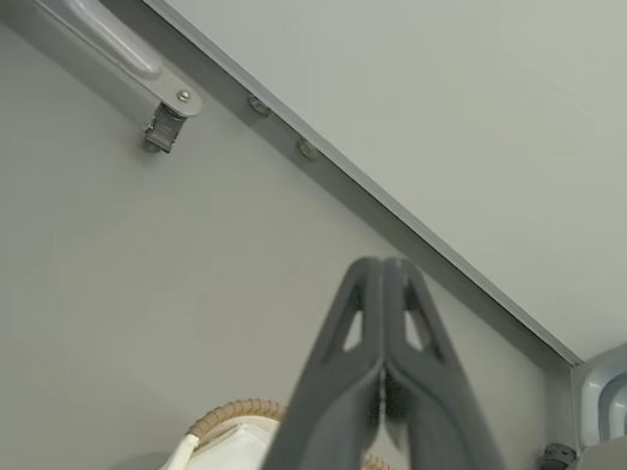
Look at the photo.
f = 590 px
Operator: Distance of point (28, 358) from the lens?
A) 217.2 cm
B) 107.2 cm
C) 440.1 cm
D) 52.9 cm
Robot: D
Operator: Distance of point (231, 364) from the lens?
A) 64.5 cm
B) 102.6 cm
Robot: A
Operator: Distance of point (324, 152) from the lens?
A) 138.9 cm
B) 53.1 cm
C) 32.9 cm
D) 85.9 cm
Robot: D
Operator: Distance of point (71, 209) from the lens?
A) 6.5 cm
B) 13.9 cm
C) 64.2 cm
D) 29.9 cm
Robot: C
